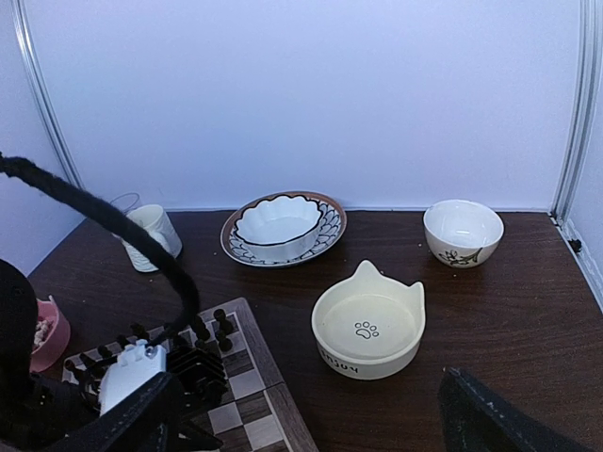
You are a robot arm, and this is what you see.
Question: How far does the point at (98,373) lie from the point of view of this shot, in cm?
Answer: 31.0

Question: How far does the point at (352,265) lie from the point of view of this shot, in cm?
Answer: 46.9

Question: How far does the point at (97,236) lie from the point of view of this shot, in cm?
Answer: 65.4

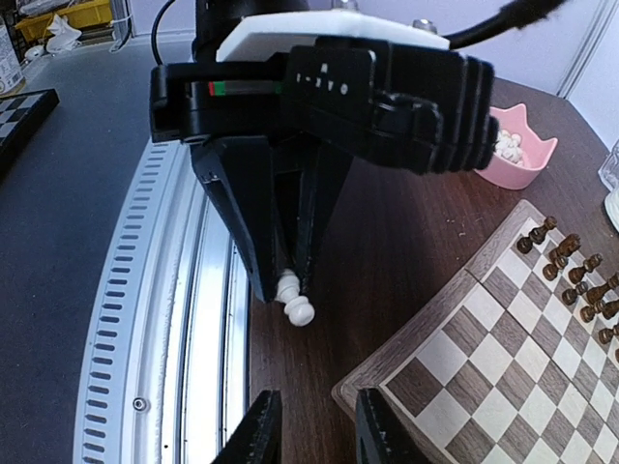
Question: How far does the point at (228,266) lie from the point of view of this shot, in cm?
Answer: 25.8

Question: How far does the point at (381,421) lie from the point of view of this shot, in cm?
Answer: 7.0

Question: How far does the point at (459,85) lie from the point of view of this shot, in cm?
Answer: 4.9

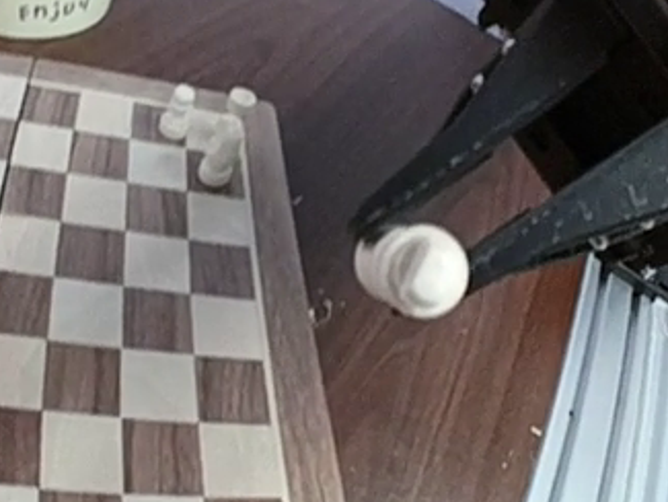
Question: How far does the point at (212,25) lie from the point of view of this shot, in cm?
Answer: 47.9

Question: How far does the point at (584,424) lie from the point of view of this shot, in cm?
Answer: 36.7

Question: How far does the point at (303,393) lie from the point of view of this shot, in cm?
Answer: 28.6

